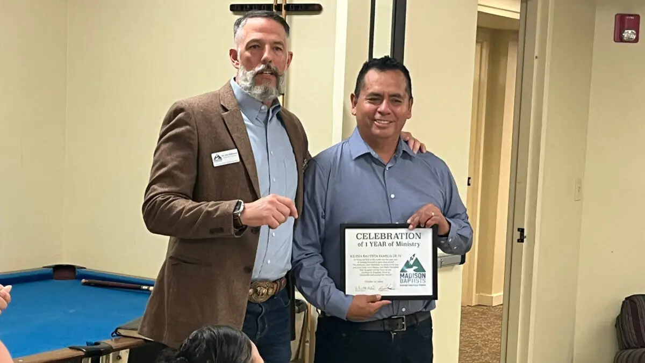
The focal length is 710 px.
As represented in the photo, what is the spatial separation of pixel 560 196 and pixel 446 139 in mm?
1189

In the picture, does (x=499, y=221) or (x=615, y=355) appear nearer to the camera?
(x=615, y=355)

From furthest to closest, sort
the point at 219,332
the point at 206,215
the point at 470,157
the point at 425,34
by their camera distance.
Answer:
1. the point at 470,157
2. the point at 425,34
3. the point at 206,215
4. the point at 219,332

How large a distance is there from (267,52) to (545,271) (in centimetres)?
246

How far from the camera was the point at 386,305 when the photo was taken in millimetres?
2139

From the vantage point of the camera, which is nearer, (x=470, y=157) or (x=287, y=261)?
(x=287, y=261)

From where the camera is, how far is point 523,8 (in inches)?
148

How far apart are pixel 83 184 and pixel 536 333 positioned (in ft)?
8.53

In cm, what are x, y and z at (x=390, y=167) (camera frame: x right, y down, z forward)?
(21, -4, 225)

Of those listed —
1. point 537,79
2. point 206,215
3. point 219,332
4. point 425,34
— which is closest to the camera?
point 219,332

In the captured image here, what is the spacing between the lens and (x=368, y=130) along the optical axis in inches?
87.1

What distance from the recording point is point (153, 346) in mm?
2539

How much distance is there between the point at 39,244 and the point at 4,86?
0.86m

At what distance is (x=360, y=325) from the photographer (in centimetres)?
214

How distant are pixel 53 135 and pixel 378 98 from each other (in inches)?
94.4

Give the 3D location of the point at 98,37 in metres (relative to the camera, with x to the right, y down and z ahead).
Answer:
(-1.21, -0.78, 3.85)

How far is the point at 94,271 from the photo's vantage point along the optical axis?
357 centimetres

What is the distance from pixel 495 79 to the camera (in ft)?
20.0

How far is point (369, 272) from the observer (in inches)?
83.0

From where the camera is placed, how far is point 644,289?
164 inches

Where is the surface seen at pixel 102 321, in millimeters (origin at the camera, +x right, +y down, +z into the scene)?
(-866, 551, 2809)

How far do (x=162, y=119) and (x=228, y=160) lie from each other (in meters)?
1.85

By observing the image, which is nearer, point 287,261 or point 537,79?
point 287,261
